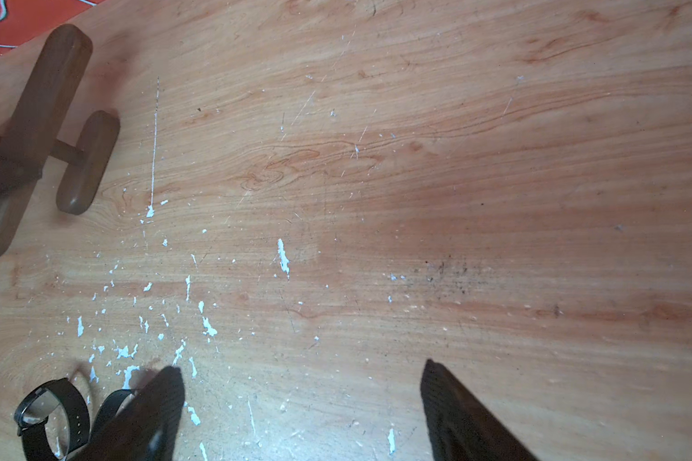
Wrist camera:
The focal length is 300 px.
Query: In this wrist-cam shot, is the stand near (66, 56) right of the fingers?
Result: no
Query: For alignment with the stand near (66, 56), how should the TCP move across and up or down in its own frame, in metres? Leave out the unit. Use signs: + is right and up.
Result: (-0.250, 0.079)
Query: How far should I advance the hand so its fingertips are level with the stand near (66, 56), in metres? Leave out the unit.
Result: 0.284
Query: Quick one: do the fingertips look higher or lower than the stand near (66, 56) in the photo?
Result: lower
